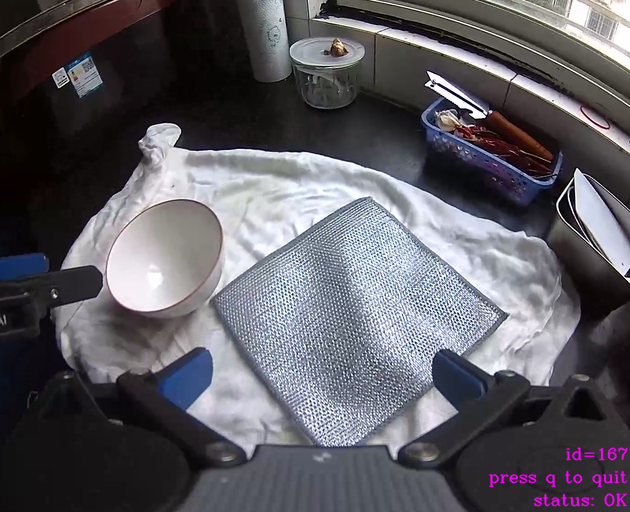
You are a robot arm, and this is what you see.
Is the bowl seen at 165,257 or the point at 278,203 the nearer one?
bowl seen at 165,257
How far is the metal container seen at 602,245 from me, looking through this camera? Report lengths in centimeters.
23.7
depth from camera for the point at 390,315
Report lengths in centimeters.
27.4
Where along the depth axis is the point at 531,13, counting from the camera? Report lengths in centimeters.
30.1
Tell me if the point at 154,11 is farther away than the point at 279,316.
Yes
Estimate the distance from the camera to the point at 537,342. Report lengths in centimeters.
24.7
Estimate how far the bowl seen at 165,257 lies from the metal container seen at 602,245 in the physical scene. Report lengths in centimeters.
41.6
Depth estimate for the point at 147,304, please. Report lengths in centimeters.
27.2
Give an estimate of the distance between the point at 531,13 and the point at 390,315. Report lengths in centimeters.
44.2
